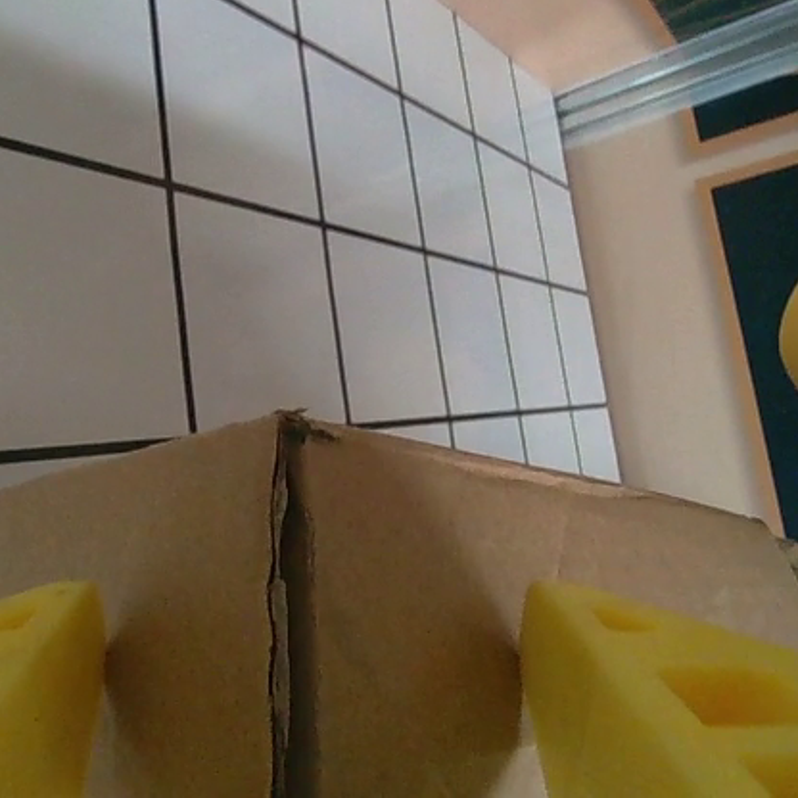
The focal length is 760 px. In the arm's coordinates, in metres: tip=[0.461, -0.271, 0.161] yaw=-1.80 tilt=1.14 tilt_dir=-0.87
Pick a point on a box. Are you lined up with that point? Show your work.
Box: pixel (313, 582)
Going straight down, the gripper lands at: (310, 618)
Offset right in the picture ~ -0.013 m
Offset up in the picture ~ 0.003 m
Picture right, in the arm's axes = (cos(yaw), sin(yaw)) = (cos(-1.80), sin(-1.80)) = (-0.227, -0.974)
Picture up, in the arm's axes = (-sin(yaw), cos(yaw)) = (0.974, -0.227)
Move = offset right * picture right + offset up * picture up = -0.013 * (-0.227, -0.974) + 0.003 * (0.974, -0.227) = (0.006, 0.012) m
New position = tip + move = (0.461, -0.271) + (0.006, 0.012) = (0.467, -0.259) m
Distance to move = sqrt(0.006**2 + 0.012**2) = 0.013 m
Lined up (within 0.02 m)? 0.013 < 0.02, so yes
